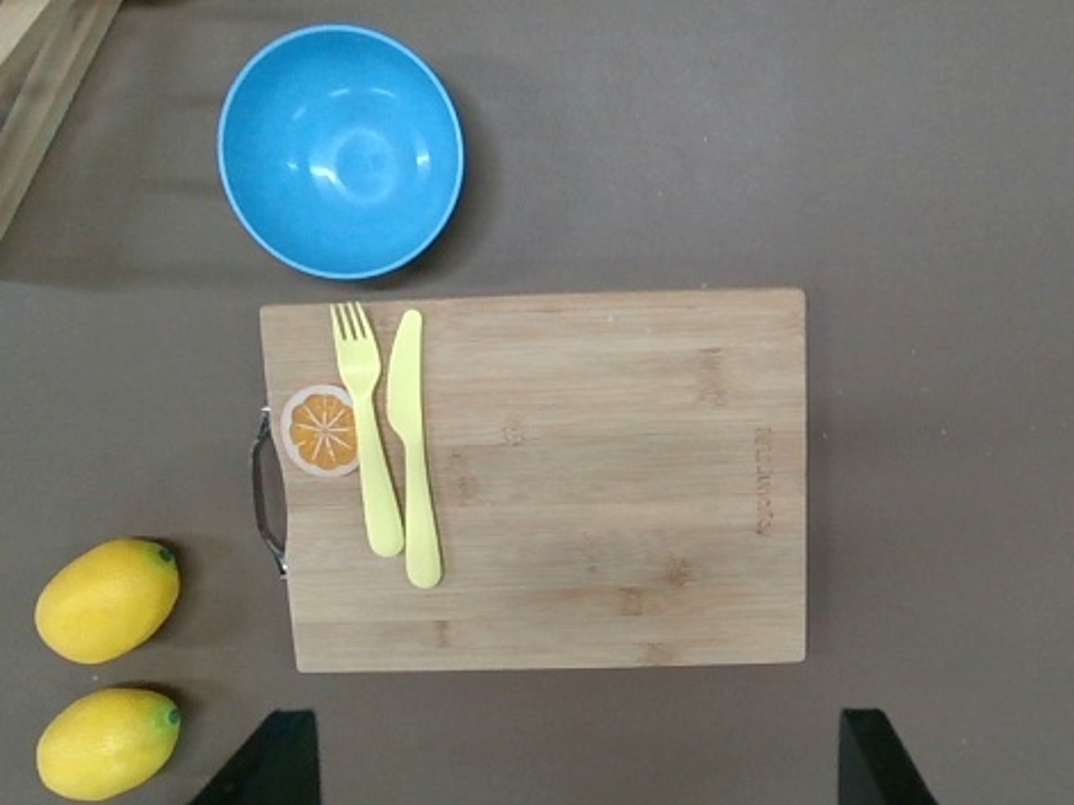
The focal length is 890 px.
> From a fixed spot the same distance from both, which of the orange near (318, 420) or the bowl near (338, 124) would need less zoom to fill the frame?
The bowl
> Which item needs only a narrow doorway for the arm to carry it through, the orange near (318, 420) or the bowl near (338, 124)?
The orange
